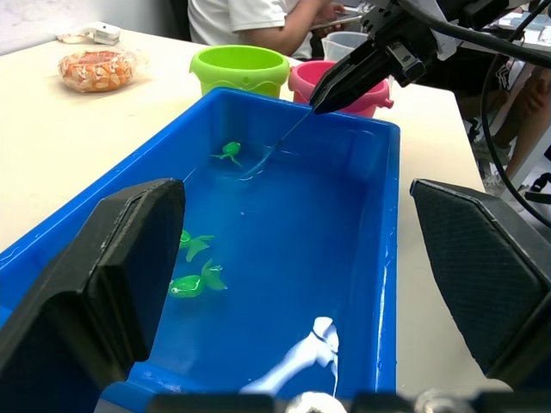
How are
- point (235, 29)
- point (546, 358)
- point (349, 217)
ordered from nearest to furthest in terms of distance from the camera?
point (546, 358) < point (349, 217) < point (235, 29)

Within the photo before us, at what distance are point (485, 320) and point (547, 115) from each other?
1.593 meters

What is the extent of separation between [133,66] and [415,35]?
0.455 meters

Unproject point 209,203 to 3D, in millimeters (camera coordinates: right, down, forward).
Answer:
(-59, -1, 305)

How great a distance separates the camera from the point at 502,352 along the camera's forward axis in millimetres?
62

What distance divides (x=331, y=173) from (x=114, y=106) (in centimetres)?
33.5

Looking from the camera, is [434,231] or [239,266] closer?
[434,231]

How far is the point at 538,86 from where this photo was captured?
1.391 metres

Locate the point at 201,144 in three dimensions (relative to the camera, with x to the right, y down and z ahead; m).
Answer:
(-0.072, -0.059, 0.332)

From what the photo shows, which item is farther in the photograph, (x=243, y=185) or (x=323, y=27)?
(x=323, y=27)

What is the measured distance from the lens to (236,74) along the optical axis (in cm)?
34.6

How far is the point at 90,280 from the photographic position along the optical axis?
0.055 meters

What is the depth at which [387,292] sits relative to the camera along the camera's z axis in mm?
167

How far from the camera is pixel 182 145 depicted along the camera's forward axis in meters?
0.293

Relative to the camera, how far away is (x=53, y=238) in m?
0.181

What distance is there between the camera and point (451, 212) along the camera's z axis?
3.06 inches

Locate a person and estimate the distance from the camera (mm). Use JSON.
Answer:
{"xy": [258, 16], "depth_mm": 863}

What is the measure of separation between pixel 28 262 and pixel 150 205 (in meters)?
0.143
